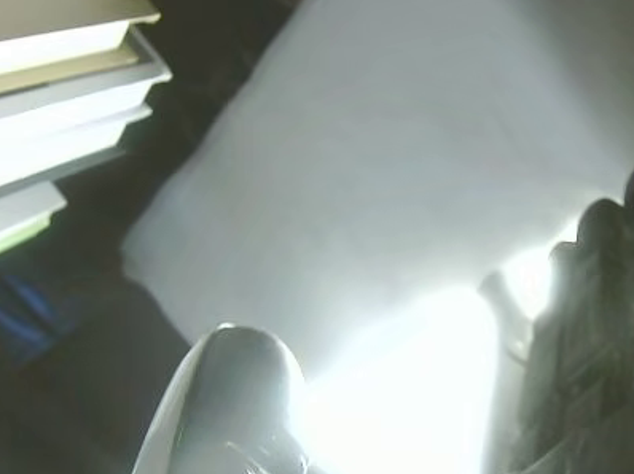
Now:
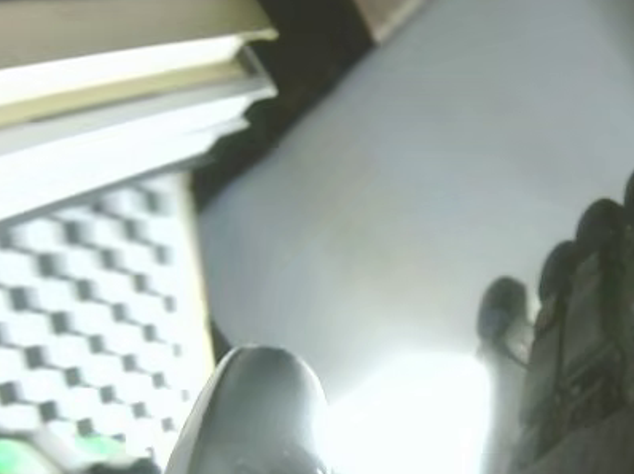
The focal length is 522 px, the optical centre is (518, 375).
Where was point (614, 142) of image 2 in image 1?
[520, 97]
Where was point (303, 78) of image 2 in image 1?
[219, 67]
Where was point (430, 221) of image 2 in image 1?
[360, 197]
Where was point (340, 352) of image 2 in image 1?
[295, 339]
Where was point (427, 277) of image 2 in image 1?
[366, 254]
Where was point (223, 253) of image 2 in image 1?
[170, 252]
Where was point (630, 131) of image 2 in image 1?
[534, 85]
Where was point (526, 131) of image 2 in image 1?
[436, 95]
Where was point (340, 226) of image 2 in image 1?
[275, 212]
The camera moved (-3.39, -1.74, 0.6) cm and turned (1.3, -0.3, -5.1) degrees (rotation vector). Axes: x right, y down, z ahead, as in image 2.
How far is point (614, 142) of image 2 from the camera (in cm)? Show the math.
Match in image 1: (520, 97)
Lens distortion: small
With the camera's turn undone = (520, 97) rotated by (-1.3, 0.3, 5.1) degrees = (547, 113)
Parallax in x = 547 - 614 = -67 px
Pixels from centre = 547 - 518 = 29 px
Depth = (focal length * move right - pixels from centre * move ahead) / parallax = (522 * (-3.39) - 29 * 0.6) / (-67) = (-1769.58 - 17.4) / (-67) = -1786.98 / (-67) = 26.7 cm
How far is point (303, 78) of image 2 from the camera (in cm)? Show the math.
Match in image 1: (219, 67)
Lens distortion: small
With the camera's turn undone = (219, 67) rotated by (-1.3, 0.3, 5.1) degrees = (254, 59)
Parallax in x = 254 - 303 = -49 px
Pixels from centre = 254 - 518 = -264 px
Depth = (focal length * move right - pixels from centre * move ahead) / parallax = (522 * (-3.39) - (-264) * 0.6) / (-49) = (-1769.58 - (-158.4)) / (-49) = -1611.18 / (-49) = 32.9 cm
